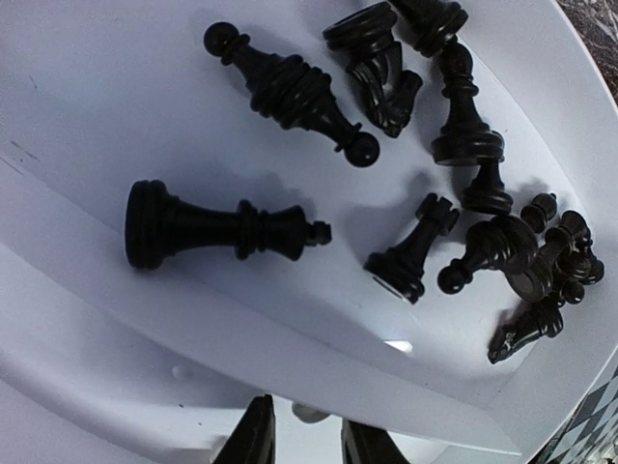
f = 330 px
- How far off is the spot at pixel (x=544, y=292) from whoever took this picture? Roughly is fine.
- 9 centimeters.
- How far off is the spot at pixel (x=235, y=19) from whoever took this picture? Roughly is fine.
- 7 centimeters.
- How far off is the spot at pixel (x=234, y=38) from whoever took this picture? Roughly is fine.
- 6 centimeters.
